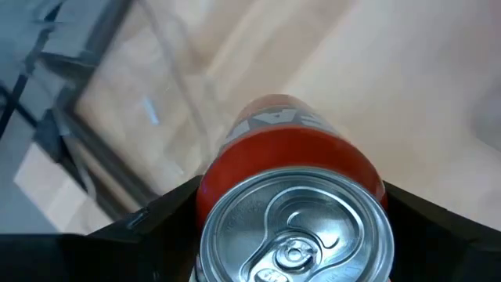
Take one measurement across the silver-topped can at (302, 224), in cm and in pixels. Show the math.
Real span: about 5.4 cm
Edge pixels: (205, 224), (388, 224)
Span in pixels = 388 - 205 = 183 px
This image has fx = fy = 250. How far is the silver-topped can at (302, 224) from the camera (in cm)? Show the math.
Distance = focal length * real span / span in pixels = 250 * 5.4 / 183 = 7.4 cm
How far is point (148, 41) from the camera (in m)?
0.357
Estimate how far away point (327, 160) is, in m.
0.078
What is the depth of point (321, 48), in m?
0.296
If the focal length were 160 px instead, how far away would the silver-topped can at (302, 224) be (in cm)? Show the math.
Distance = focal length * real span / span in pixels = 160 * 5.4 / 183 = 4.7 cm
